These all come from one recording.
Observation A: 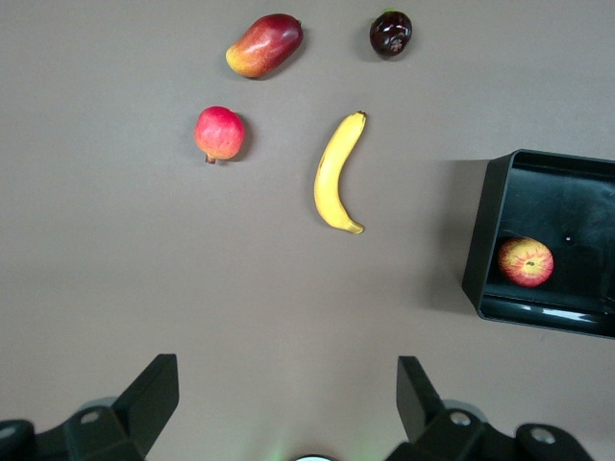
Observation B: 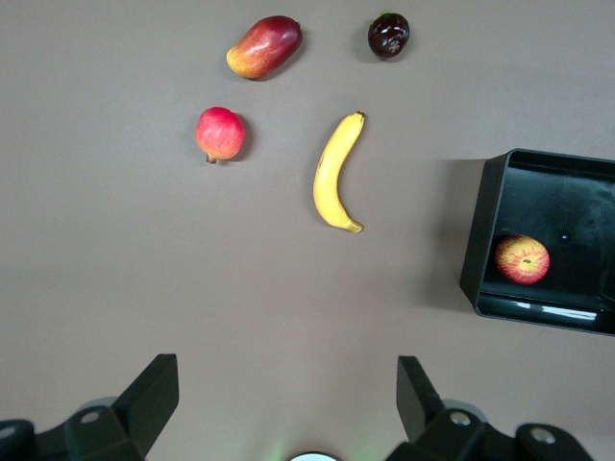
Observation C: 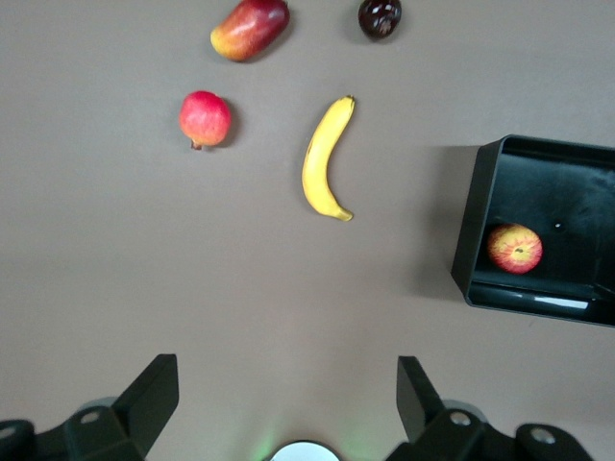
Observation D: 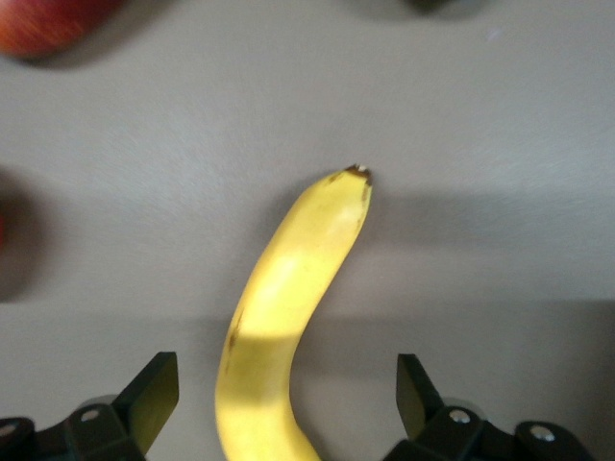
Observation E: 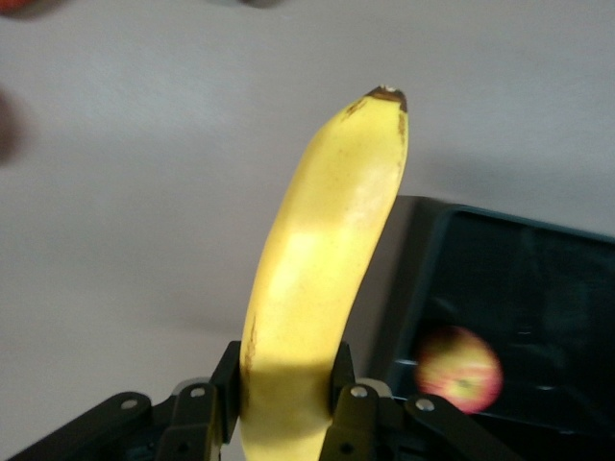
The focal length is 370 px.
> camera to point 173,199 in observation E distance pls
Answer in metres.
0.357
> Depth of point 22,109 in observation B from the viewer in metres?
0.645
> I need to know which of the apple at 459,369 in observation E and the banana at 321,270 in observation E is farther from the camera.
apple
